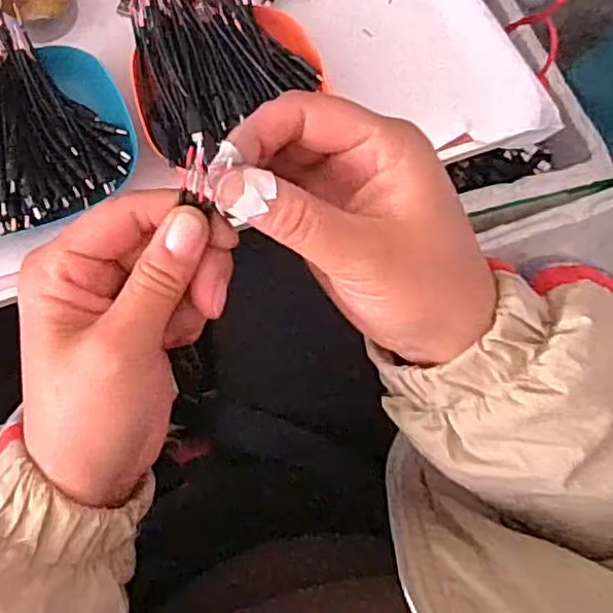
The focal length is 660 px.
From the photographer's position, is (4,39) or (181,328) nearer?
(181,328)

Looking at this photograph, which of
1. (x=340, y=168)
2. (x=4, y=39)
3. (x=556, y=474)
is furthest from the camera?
(x=4, y=39)

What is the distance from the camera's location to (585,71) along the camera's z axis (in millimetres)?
890

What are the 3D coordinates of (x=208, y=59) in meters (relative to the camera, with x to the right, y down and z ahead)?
(-0.068, -0.175, 0.440)

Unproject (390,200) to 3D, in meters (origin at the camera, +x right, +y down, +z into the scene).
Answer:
(0.029, -0.041, 0.253)

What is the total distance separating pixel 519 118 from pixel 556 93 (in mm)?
443

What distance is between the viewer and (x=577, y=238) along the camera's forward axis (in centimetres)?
85.4

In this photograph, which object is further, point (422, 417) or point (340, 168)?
point (422, 417)

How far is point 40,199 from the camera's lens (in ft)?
1.280

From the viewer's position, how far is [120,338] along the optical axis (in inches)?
8.96

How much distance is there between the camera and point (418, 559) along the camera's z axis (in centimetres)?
32.4

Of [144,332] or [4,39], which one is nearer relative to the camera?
[144,332]

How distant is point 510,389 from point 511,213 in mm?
598

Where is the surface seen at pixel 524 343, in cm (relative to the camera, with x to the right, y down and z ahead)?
(7.5, 0.9, 27.6)

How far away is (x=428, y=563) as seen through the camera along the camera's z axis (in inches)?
12.57

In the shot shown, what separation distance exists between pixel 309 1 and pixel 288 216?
1.164 ft

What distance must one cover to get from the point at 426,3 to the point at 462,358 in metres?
0.374

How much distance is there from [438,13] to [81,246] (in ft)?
1.371

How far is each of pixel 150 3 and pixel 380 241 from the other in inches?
12.07

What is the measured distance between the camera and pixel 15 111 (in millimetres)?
401

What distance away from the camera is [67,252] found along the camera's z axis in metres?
0.232

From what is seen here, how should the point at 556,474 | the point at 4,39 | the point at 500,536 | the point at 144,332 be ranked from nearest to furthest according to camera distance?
the point at 144,332, the point at 556,474, the point at 500,536, the point at 4,39

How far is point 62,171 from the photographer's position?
1.328 ft
